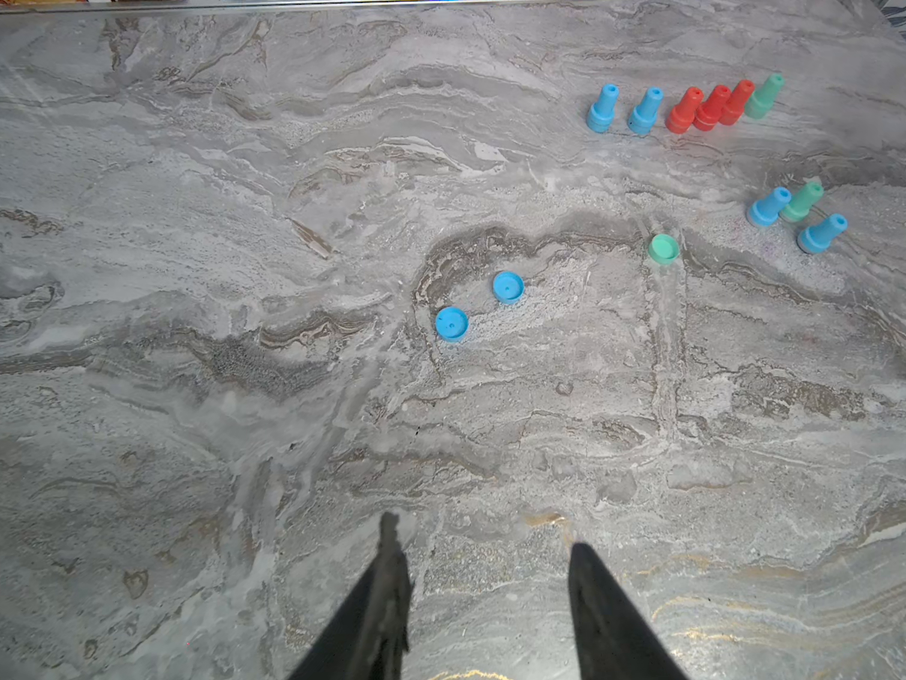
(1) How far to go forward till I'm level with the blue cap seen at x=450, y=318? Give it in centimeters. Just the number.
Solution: 23.5
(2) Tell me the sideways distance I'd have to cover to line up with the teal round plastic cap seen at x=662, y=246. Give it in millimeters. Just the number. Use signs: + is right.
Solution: +163
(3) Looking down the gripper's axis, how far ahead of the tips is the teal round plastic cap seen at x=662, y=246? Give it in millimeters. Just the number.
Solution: 311
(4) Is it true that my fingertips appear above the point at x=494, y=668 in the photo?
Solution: yes
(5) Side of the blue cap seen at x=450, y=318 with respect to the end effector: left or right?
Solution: left
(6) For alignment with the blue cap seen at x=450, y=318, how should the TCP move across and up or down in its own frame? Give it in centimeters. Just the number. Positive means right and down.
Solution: -3.0, +4.5
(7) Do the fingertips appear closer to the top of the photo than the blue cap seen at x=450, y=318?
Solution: no
